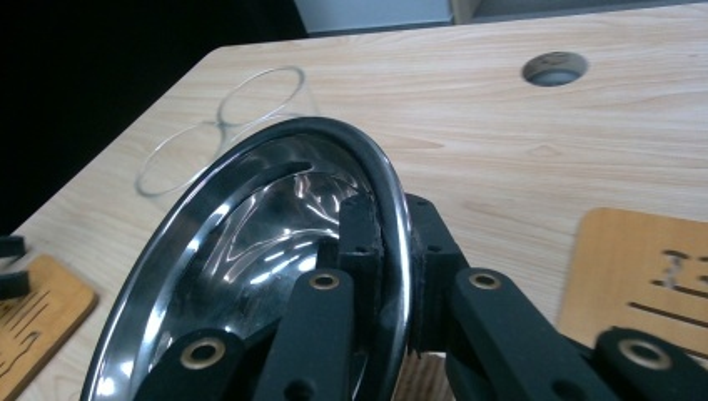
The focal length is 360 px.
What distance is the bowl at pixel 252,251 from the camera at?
approximately 17.6 cm
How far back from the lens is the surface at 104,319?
approximately 29.9 cm
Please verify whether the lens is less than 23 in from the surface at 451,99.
yes
